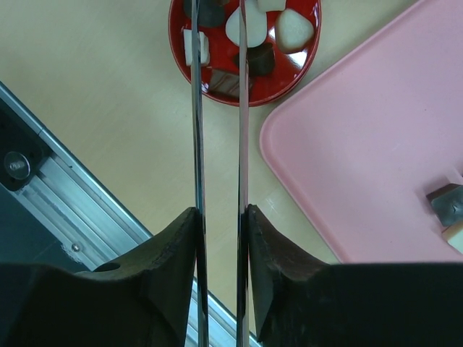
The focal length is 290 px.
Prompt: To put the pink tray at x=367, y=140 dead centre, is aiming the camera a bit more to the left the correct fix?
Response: no

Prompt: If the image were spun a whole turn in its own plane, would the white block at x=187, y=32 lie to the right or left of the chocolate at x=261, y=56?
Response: left

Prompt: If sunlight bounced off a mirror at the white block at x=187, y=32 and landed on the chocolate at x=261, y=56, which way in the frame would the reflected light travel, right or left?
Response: right

